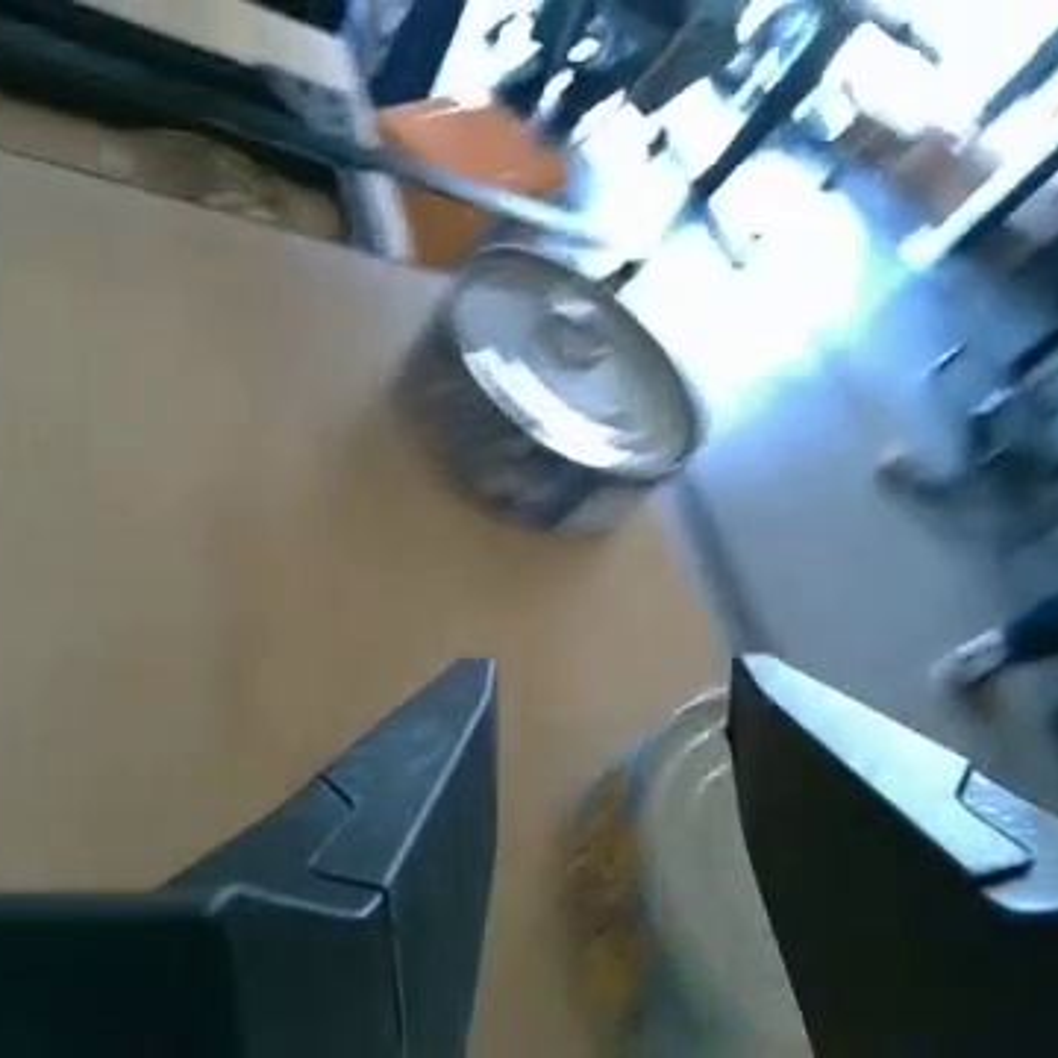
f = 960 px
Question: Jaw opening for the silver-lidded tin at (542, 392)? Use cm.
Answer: 7.5

